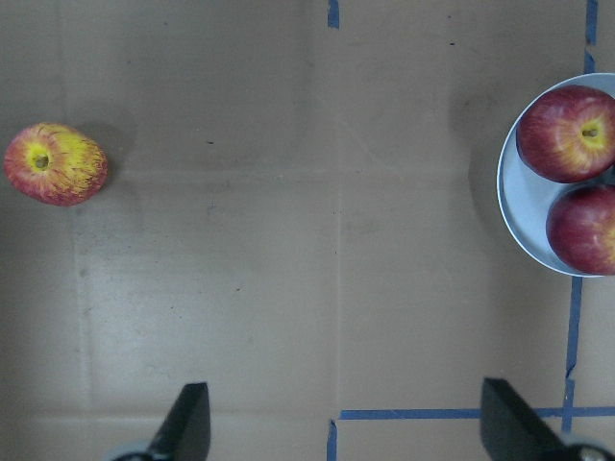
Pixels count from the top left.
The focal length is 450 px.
Gripper shoves the dark red apple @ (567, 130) sideways, camera view: which way does it go, right or left? right
Suppose someone pokes the dark red apple so it slides right in the picture; does it go away from the centre or toward the centre of the frame? away from the centre
